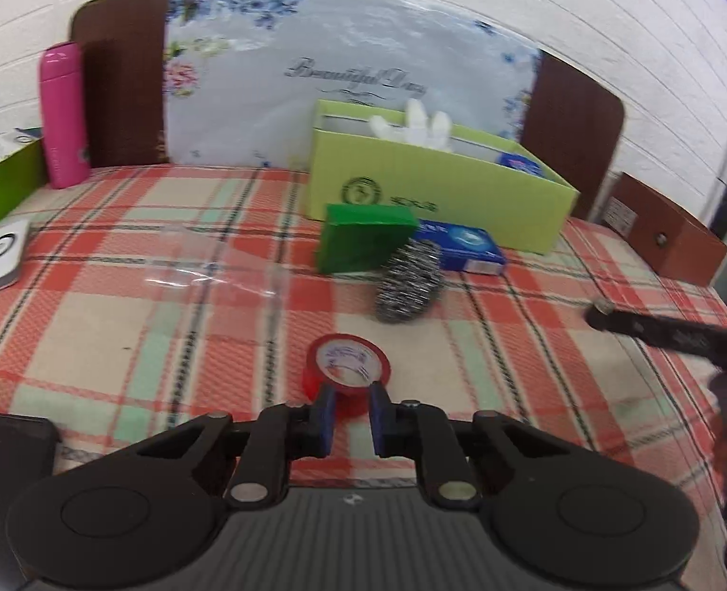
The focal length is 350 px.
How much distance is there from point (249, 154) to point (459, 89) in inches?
11.28

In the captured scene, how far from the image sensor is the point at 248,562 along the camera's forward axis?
4.0cm

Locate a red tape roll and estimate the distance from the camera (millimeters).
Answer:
(347, 369), 178 millimeters

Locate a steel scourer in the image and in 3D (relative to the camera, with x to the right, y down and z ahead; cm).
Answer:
[408,282], at (3.0, -0.9, 23.2)

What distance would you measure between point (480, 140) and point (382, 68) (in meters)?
0.16

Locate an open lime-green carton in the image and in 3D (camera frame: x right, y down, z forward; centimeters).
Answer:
(433, 195), at (6.5, -9.2, 31.5)

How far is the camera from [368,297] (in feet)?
0.84

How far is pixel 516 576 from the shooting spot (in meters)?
0.04

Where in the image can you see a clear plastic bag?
[215,266]

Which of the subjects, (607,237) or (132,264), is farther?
(607,237)

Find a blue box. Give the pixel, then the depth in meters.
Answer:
[466, 243], 0.311 meters

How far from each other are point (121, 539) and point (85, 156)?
49.6 cm

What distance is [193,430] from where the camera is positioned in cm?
8.3

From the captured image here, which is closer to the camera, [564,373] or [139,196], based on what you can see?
[564,373]

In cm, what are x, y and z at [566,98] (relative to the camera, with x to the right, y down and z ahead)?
(30.3, -29.4, 40.3)

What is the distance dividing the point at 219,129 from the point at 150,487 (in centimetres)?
44.0

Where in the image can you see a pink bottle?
(62,114)

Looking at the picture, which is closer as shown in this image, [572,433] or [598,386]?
[572,433]

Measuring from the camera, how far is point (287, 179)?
38.7cm

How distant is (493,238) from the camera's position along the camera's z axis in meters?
0.35

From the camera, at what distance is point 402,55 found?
0.36 meters

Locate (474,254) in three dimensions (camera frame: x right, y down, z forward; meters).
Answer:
(0.098, -0.037, 0.300)

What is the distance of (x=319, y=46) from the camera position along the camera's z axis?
1.112 ft
